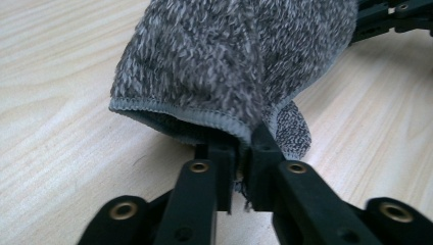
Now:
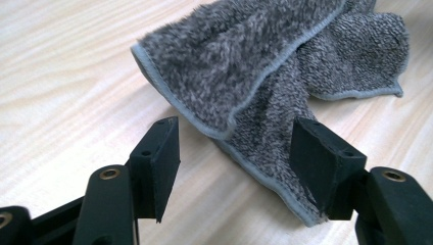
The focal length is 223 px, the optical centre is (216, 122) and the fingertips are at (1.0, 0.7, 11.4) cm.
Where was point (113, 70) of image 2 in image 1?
[89, 87]
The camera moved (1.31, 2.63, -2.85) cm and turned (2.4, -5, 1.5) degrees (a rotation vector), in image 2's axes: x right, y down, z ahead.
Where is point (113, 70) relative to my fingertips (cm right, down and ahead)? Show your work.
Same point in image 1: (89, 87)
Lens distortion: small
Corrected for the turn = (89, 87) rotated by (-2.4, 5, -1.5) degrees = (113, 101)
Disparity in y = 101 - 70 = 31 px
Pixels from centre = 101 - 122 = -21 px
Depth = (focal length * move down - pixels from centre * move ahead) / disparity = (223 * 2.63 - (-21) * (-2.85)) / 31 = (586.49 - 59.85) / 31 = 526.64 / 31 = 17.0 cm
Right of the camera = (x - centre x) * depth / focal length = (113 - 216) * 17.0 / 223 = -7.9 cm
Down from the camera = (y - centre y) * depth / focal length = (70 - 122) * 17.0 / 223 = -4.0 cm
From the fingertips = (right, down, depth) - fingertips = (-7.9, -4.0, 17.0) - (1.0, 0.7, 11.4) = (-8.9, -4.7, 5.6) cm
If I closed now, would that point be between the fingertips? no
